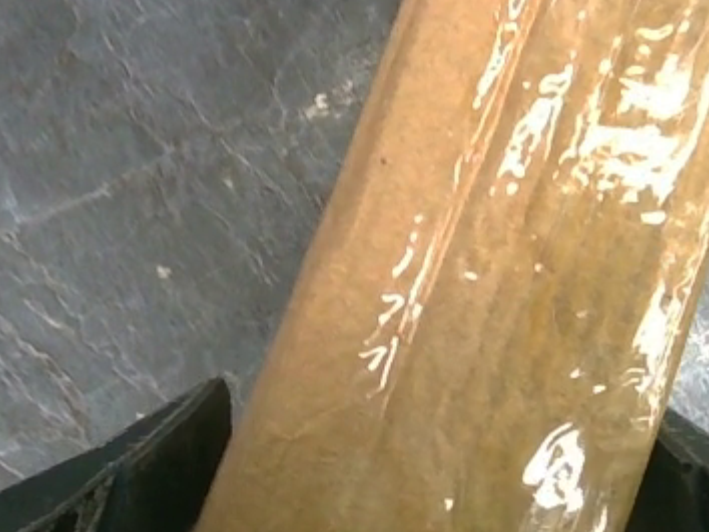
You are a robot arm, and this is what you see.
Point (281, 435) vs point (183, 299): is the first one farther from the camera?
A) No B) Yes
A) No
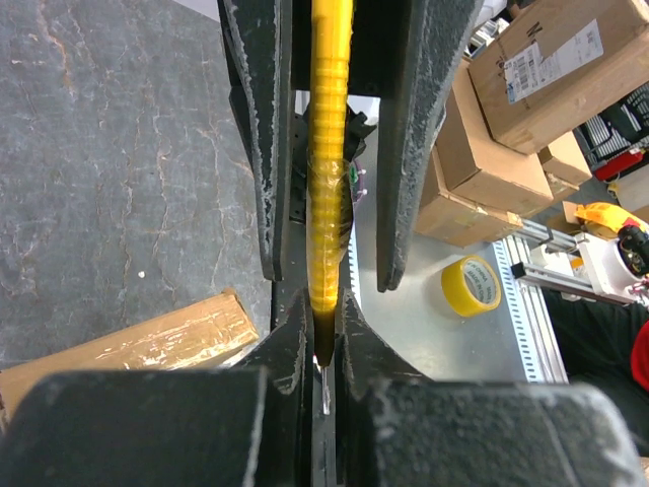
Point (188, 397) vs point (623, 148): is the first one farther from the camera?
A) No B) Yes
A) No
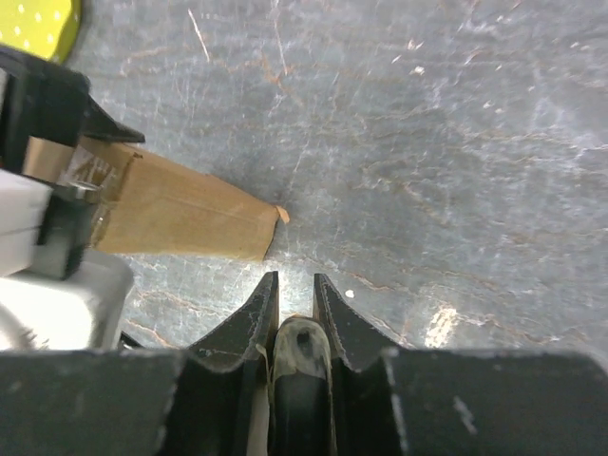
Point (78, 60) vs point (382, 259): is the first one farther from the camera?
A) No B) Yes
B) Yes
